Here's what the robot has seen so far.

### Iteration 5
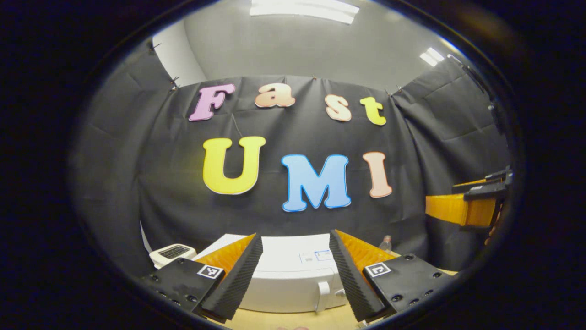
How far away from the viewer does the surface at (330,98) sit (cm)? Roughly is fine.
91
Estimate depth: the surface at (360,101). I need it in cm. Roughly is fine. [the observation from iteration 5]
95

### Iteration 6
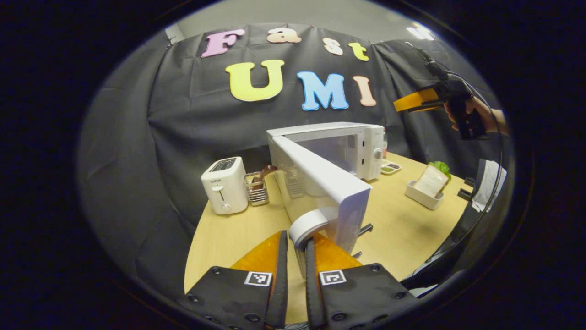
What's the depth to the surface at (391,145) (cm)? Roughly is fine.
105
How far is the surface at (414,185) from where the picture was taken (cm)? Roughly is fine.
45
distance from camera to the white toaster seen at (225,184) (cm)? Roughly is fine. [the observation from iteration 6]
44
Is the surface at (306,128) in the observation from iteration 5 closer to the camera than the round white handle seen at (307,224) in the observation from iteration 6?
No
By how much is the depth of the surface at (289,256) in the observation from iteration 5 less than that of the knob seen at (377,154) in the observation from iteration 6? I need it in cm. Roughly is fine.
20
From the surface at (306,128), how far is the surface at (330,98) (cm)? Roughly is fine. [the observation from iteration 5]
37
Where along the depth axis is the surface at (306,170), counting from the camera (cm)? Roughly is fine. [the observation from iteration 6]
17
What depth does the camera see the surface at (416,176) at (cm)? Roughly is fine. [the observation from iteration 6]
56
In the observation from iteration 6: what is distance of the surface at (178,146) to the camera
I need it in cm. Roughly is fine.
62
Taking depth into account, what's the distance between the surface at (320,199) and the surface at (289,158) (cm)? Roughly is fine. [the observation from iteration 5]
27
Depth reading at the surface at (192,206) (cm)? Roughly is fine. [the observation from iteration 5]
58
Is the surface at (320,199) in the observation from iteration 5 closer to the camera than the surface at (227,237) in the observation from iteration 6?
No
